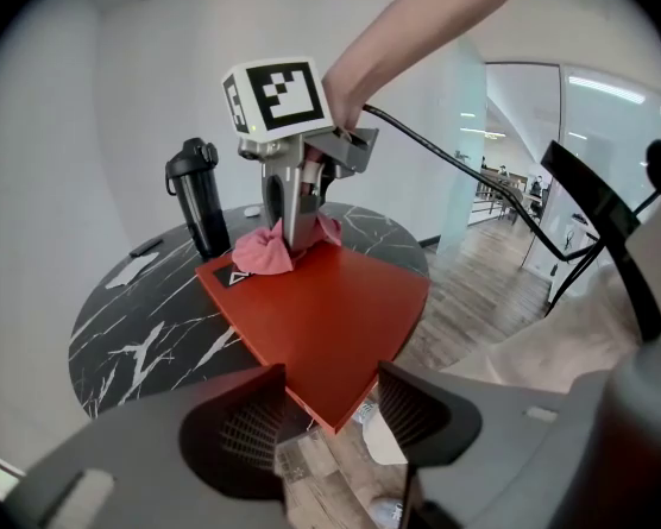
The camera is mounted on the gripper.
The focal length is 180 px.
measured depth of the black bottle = 10.4 inches
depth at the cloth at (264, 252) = 7.1 inches
